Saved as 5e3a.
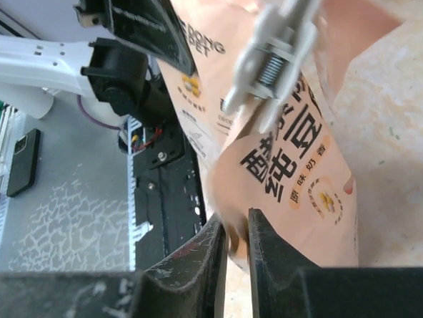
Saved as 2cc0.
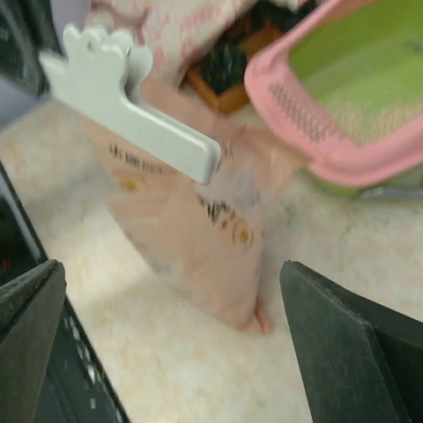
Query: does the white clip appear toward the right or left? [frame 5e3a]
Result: right
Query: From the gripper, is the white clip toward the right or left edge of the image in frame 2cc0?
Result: left
